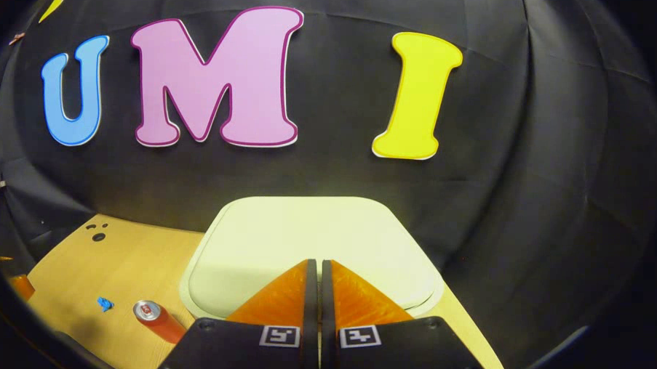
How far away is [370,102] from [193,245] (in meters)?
0.614

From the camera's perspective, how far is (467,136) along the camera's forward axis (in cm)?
46.0

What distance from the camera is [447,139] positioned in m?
0.460

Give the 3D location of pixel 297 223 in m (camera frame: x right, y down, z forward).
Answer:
(-0.032, 0.046, 0.237)

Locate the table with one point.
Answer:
(128, 259)

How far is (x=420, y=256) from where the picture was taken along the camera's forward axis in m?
0.183

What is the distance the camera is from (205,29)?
279 millimetres

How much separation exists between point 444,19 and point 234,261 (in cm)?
55.8

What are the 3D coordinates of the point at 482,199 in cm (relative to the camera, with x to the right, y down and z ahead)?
(44.7, 6.0, 57.3)

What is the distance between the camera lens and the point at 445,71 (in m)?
0.368

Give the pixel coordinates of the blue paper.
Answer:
(104, 303)

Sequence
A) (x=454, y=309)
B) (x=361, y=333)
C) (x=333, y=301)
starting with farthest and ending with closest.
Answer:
(x=454, y=309)
(x=333, y=301)
(x=361, y=333)

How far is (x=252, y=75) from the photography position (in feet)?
1.133

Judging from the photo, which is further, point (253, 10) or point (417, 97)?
point (417, 97)

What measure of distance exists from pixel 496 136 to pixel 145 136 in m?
0.826

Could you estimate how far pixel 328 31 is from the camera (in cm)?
31.7

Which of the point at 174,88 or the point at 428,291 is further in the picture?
the point at 174,88

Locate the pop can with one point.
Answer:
(157,319)

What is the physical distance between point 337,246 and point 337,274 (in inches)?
2.65

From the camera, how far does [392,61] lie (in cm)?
35.7
